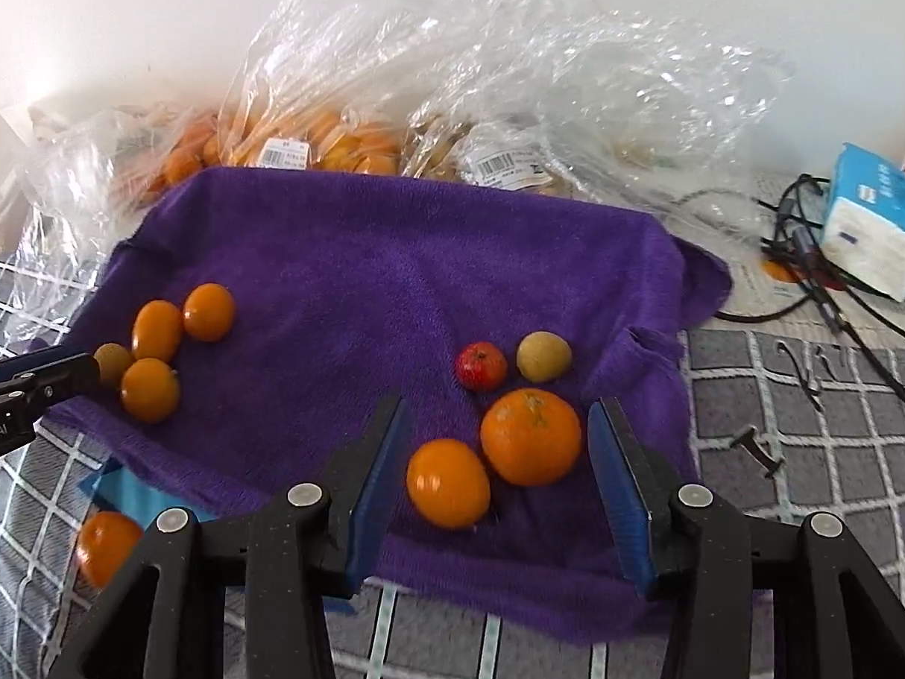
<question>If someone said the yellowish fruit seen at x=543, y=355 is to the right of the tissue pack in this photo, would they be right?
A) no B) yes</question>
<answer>A) no</answer>
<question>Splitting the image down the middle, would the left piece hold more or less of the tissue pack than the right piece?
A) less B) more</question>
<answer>A) less</answer>
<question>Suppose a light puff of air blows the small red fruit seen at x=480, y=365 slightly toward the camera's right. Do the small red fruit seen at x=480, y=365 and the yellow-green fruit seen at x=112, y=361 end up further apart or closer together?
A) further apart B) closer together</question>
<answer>A) further apart</answer>
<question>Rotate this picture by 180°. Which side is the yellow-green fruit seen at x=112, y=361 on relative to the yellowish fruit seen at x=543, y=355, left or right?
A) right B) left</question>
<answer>A) right</answer>
